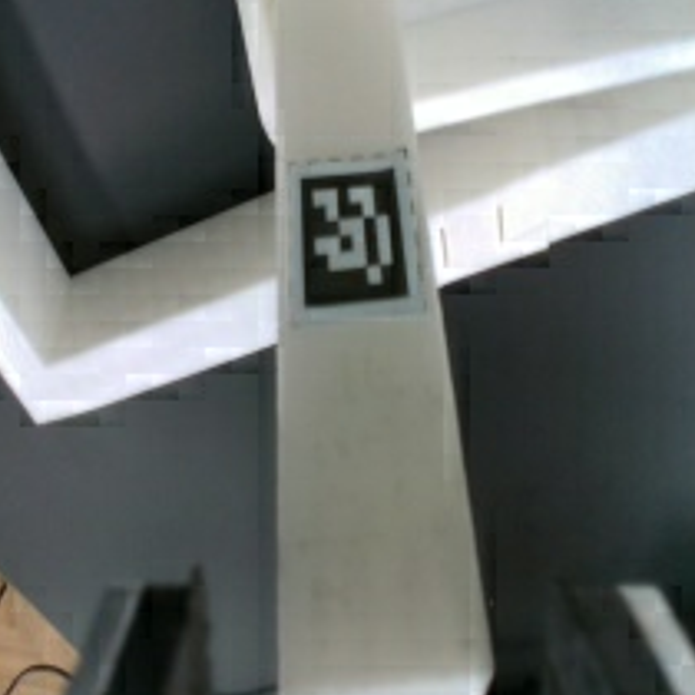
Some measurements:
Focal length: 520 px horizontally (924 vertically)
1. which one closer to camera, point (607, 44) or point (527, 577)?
Should be point (607, 44).
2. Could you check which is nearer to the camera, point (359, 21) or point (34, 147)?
Going with point (359, 21).
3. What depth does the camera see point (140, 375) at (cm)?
The camera is 22.3 cm from point (140, 375).
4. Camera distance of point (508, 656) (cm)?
42.3 cm or so.
